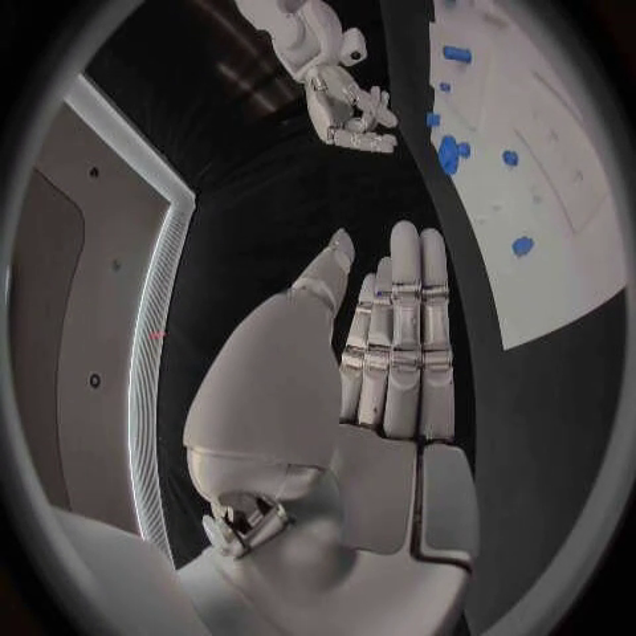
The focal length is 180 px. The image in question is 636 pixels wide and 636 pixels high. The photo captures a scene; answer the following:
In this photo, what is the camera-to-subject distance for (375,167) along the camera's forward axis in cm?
79.0

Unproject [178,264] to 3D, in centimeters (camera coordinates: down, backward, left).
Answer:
(-33.1, -111.3, 109.9)

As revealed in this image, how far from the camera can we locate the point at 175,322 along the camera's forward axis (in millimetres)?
957

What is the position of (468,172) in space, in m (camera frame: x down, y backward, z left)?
(-0.188, -0.201, -0.237)

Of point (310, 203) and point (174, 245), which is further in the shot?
point (174, 245)

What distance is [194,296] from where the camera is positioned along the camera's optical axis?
96.1cm

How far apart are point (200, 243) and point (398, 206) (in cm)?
126.0

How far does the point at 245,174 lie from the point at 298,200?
0.618 meters

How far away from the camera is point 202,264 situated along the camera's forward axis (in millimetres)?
1018

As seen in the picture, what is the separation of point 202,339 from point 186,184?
4.286ft

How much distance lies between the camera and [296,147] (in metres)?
1.009

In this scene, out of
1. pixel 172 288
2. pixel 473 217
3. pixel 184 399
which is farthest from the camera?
pixel 172 288

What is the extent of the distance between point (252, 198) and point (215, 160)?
63.4 cm

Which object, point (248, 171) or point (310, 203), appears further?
point (248, 171)

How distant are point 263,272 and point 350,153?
2.344 ft

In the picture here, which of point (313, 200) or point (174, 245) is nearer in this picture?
point (313, 200)

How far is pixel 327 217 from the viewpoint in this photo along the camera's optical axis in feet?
2.630

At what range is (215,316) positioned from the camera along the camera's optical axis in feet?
2.838

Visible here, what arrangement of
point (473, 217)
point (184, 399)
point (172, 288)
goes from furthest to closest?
point (172, 288) → point (184, 399) → point (473, 217)

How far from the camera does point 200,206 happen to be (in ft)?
4.088

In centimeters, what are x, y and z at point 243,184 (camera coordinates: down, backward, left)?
(-76.2, -109.5, 56.1)

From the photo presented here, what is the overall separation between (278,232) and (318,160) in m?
0.433

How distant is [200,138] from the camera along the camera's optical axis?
0.957 metres
